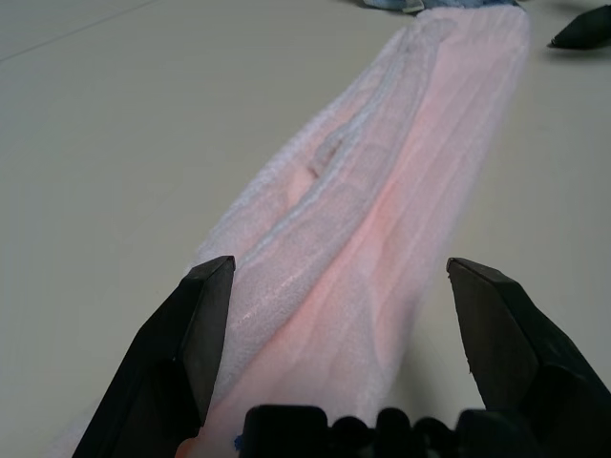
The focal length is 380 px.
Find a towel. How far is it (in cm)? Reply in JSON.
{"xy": [336, 236], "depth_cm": 18.0}
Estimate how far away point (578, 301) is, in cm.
17.8
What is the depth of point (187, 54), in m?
0.344
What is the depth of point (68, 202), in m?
0.217
